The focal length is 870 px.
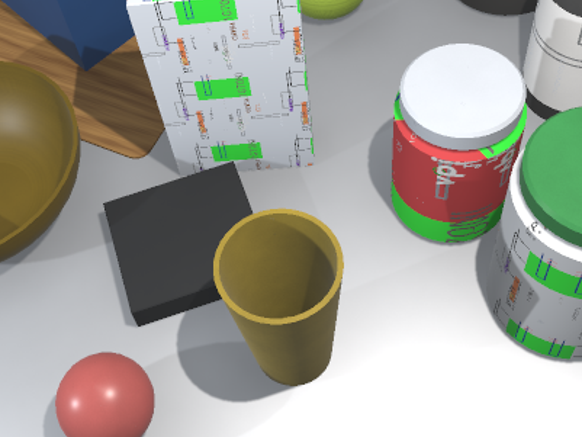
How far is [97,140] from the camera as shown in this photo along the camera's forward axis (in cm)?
63.3

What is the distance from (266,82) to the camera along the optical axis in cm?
53.0

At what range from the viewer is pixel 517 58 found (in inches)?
25.37

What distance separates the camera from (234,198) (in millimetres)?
574

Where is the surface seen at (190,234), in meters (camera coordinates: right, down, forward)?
(-0.065, 0.010, 0.561)

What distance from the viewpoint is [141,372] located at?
1.624 ft

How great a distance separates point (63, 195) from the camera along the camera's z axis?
1.799ft

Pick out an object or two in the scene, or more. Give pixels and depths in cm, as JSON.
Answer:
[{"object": "box", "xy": [174, 240], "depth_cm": 56.0}, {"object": "ball", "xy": [105, 402], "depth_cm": 47.2}]

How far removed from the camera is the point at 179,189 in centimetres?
58.1

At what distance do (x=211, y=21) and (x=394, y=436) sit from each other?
25.7 centimetres

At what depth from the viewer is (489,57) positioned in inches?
19.61

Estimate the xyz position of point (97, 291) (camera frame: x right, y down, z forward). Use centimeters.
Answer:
(-12.8, 4.8, 56.9)
